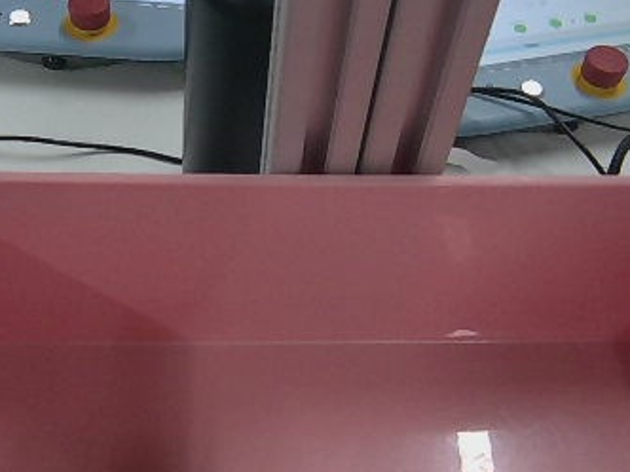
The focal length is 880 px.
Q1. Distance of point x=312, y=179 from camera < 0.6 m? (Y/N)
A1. Y

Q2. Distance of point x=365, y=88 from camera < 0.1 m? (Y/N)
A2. N

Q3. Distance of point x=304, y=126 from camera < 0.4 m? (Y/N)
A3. Y

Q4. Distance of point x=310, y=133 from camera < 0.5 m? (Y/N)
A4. Y

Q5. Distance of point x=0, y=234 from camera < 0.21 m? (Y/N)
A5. N

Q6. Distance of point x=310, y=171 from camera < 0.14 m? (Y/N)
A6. N

